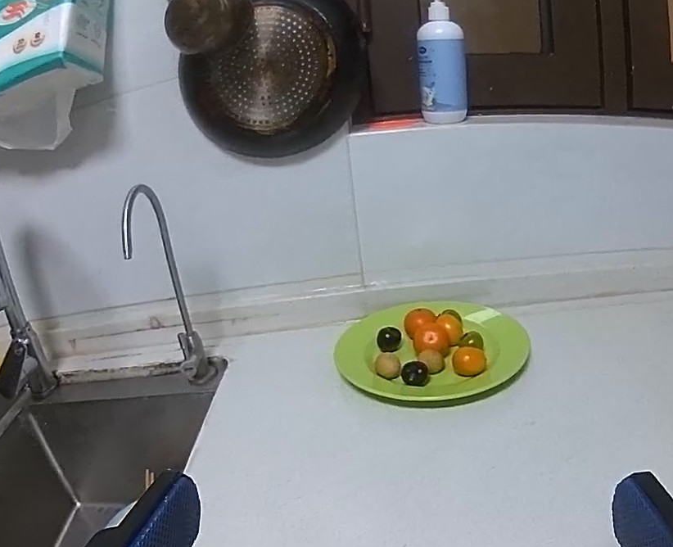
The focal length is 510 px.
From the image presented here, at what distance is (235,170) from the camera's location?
2.078 ft

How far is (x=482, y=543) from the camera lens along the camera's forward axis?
308mm

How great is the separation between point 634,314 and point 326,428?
0.44 metres

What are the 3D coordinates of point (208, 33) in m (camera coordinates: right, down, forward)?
(-0.143, -0.259, 0.486)

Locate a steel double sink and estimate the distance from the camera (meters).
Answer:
(3, 481), 0.544 meters

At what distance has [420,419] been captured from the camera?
45.9 centimetres

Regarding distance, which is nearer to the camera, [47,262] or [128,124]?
[128,124]

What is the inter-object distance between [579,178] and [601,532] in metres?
0.47

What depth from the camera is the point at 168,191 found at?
2.120 feet

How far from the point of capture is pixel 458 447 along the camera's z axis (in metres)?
0.41

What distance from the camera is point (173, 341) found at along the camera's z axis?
2.298ft

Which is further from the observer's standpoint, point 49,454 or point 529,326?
point 49,454

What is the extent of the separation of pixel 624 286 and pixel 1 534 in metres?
0.95

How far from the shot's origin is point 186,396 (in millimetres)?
588

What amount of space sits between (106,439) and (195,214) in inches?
13.20

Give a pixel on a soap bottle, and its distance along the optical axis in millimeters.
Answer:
(441, 60), 575 millimeters

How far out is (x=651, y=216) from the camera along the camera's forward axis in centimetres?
61.8

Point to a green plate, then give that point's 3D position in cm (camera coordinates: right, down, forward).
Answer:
(507,350), at (18.8, 8.4, 52.8)

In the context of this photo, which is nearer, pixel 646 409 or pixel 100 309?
pixel 646 409

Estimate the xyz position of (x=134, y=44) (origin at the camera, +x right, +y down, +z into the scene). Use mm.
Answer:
(-271, -303, 576)
